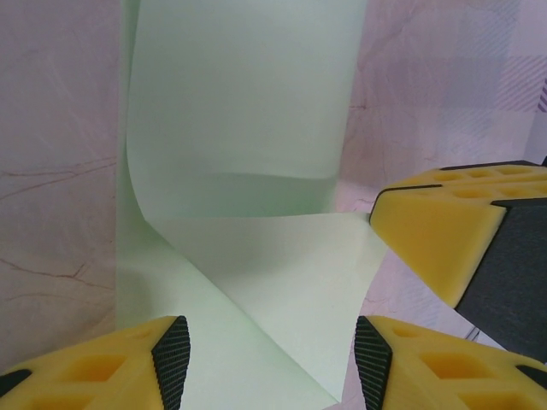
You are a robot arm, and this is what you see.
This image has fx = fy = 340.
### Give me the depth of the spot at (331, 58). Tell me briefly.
Around 12.7 centimetres.

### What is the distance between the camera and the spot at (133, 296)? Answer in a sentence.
That's 9.2 centimetres.

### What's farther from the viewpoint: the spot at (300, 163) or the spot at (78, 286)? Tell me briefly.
The spot at (300, 163), by depth.

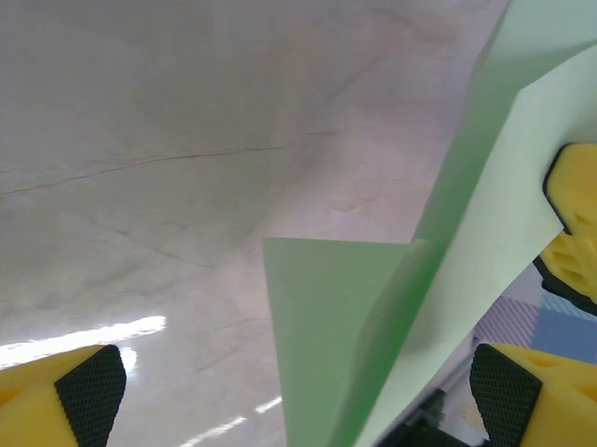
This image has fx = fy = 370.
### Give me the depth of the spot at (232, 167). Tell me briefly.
Around 16.3 centimetres.

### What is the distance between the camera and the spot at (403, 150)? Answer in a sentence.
That's 28.6 centimetres.

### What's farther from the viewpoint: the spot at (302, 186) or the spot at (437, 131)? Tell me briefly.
The spot at (437, 131), by depth.

